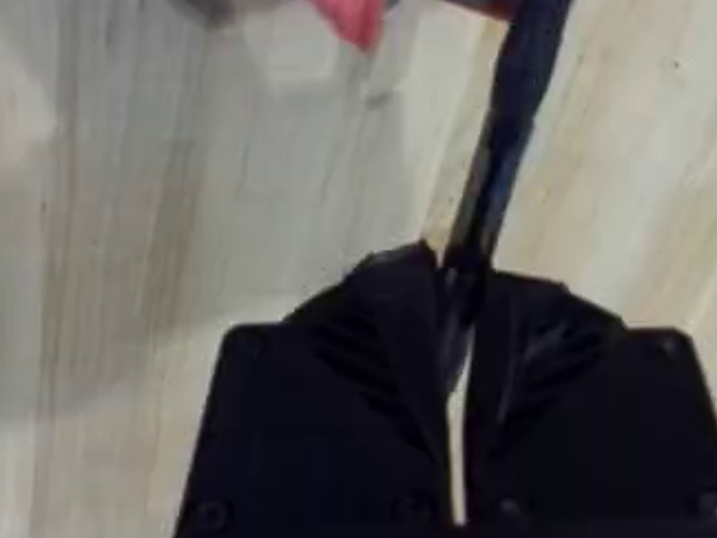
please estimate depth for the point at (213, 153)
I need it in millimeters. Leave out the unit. 280
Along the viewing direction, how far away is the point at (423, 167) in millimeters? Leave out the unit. 311
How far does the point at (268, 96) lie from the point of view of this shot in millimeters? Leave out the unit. 273
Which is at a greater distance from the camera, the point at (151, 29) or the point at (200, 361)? point at (200, 361)
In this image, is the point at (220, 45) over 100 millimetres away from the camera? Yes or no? yes
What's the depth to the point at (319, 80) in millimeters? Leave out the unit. 276
